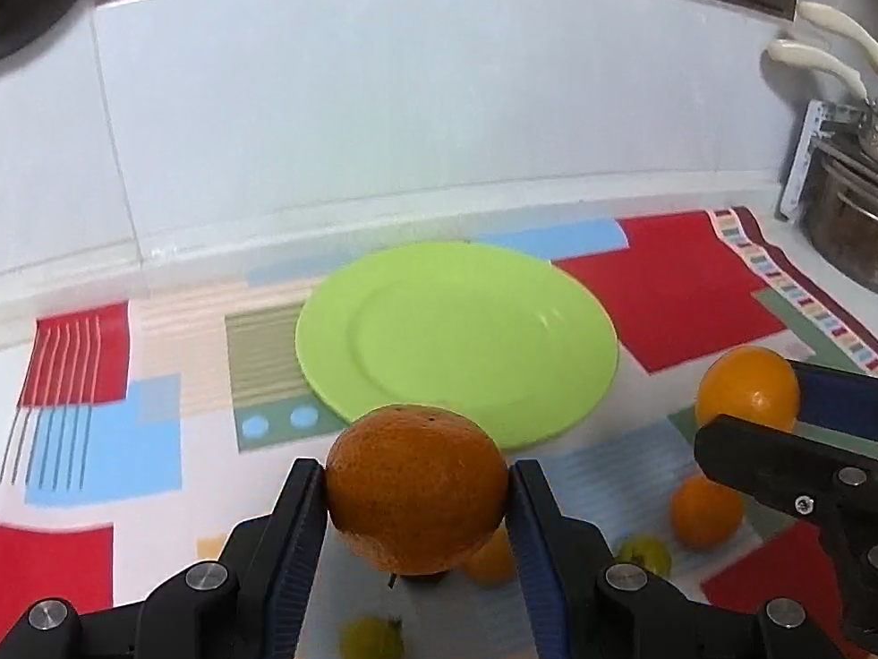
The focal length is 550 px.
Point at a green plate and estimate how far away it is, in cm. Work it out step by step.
Position in the image: (489, 334)
Opposite edges: (301, 313), (615, 366)
Size in pixels = √((615 - 301)² + (366 - 313)²) = 318 px
Real size ≈ 21.7 cm
Depth = focal length · real size / size in pixels = 550 · 21.7 / 318 = 37.5 cm
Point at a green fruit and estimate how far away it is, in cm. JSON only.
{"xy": [369, 645], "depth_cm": 20.0}
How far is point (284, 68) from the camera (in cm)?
34.9
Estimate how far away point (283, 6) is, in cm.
32.1
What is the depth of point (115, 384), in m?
0.34
